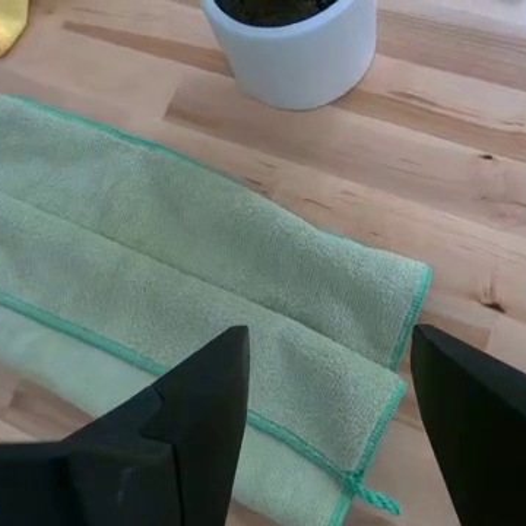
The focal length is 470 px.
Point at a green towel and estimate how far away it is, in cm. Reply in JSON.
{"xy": [53, 234], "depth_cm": 32.3}
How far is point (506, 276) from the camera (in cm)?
26.8
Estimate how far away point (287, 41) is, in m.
0.25
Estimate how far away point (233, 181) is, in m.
0.31
